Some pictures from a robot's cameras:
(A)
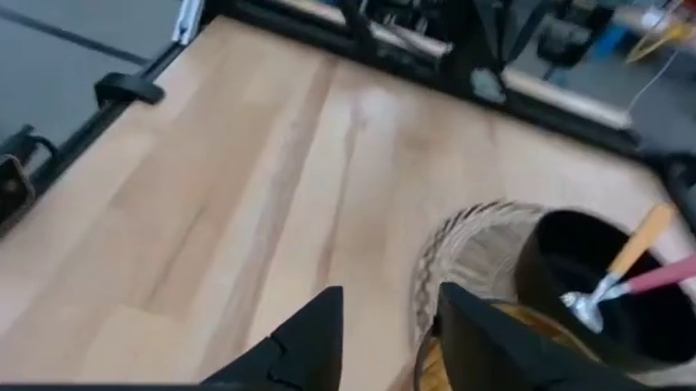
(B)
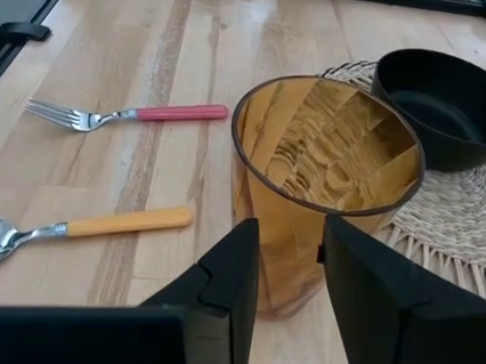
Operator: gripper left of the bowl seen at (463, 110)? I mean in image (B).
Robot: yes
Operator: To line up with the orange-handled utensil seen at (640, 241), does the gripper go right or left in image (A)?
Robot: right
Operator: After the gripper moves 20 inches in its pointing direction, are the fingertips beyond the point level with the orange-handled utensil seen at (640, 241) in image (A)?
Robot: yes
